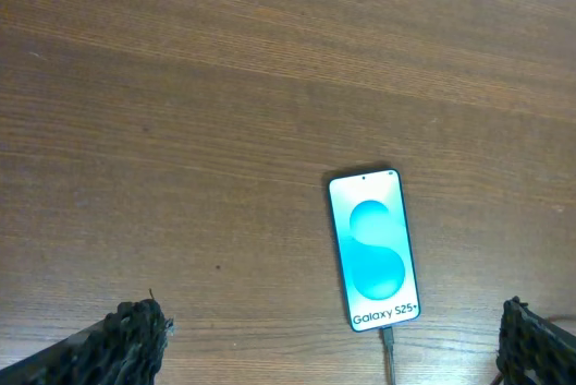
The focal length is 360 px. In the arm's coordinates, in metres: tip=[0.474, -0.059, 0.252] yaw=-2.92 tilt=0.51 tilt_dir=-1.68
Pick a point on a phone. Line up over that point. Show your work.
Phone: at (376, 253)
Spot straight below the gripper: (290, 236)
Error right in the image ≈ 0.087 m
Error up in the image ≈ -0.016 m
Image right, in the arm's axes = (cos(yaw), sin(yaw)) = (cos(-2.92), sin(-2.92)) = (-0.976, -0.220)
Image up, in the arm's axes = (-sin(yaw), cos(yaw)) = (0.220, -0.976)
Move = error right × image right + error up × image up = 0.087 × (-0.976, -0.220) + (-0.016) × (0.220, -0.976) = (-0.088, -0.004) m
Target = tip + move = (0.474, -0.059) + (-0.088, -0.004) = (0.386, -0.063) m
Length of the move = √((-0.088)² + (-0.004)²) = 0.088 m
Lined up before the move (within 0.02 m)? 0.088 ≥ 0.02, so no
